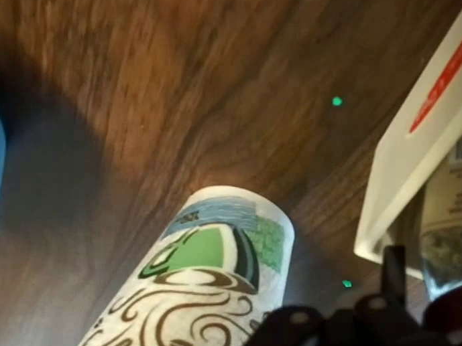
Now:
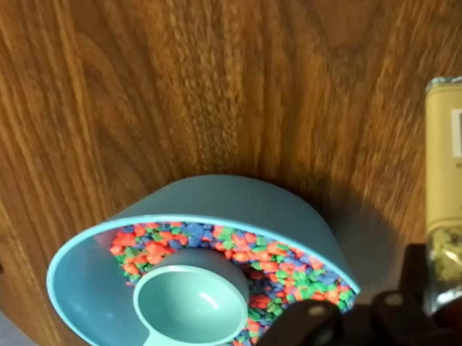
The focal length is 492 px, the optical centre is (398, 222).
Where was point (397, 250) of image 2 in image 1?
[107, 166]
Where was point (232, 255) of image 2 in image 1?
out of view
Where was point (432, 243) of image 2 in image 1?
moved
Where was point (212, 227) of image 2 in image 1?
out of view
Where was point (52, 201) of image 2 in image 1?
out of view
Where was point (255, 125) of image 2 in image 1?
out of view
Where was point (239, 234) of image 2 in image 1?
out of view
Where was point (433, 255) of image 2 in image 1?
moved
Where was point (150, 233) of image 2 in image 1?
out of view
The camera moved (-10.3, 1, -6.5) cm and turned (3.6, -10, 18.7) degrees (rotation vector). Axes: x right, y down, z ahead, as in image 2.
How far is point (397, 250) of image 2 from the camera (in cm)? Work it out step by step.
In image 1: (107, 166)
Lens distortion: small
With the camera's turn undone = (107, 166) rotated by (-3.6, 10, -18.7) degrees = (214, 275)
Shift in x = 214 - 397 = -183 px
Pixels from centre = 214 - 398 = -184 px
Depth = (focal length × move right - pixels from centre × move ahead) / shift = (492 × (-10.3) - (-184) × (-6.5)) / (-183) = (-5067.6 - 1196) / (-183) = -6263.6 / (-183) = 34.2 cm
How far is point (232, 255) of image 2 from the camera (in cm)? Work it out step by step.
In image 1: out of view, so can't triangulate
Depth by eye ≈ 28.4 cm
